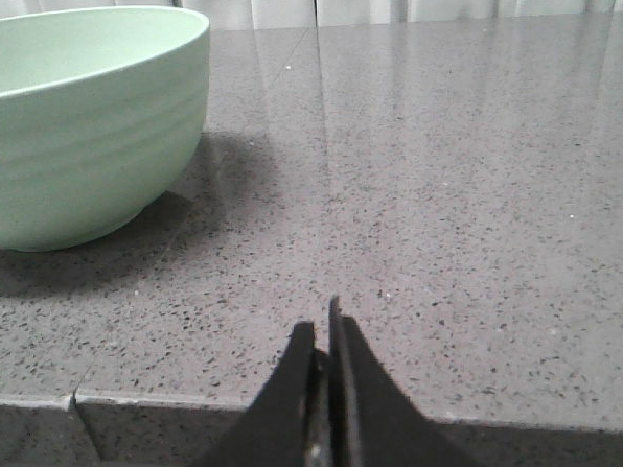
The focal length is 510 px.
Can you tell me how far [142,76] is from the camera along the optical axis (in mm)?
216

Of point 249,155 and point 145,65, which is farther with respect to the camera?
point 249,155

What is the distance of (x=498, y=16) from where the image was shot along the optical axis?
2.223 ft

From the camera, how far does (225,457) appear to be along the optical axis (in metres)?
0.067

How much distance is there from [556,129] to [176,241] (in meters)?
0.269

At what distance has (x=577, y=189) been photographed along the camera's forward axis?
0.288 m

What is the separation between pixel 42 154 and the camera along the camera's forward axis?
0.208m

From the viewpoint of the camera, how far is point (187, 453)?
19.6 cm

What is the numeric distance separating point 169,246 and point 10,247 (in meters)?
0.073

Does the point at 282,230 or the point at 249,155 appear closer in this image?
the point at 282,230

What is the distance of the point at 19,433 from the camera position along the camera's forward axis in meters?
0.199

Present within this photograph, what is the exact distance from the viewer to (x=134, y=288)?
0.797ft

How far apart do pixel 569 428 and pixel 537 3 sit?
25.65 inches

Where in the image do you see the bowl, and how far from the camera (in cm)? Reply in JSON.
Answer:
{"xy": [85, 121], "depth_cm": 20.9}

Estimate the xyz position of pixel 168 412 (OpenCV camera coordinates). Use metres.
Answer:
(-0.051, 0.064, 0.187)

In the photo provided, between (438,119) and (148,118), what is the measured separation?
237mm

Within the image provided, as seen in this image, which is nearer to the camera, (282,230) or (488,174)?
(282,230)

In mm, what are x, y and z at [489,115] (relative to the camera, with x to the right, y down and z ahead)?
(136, -90, 392)
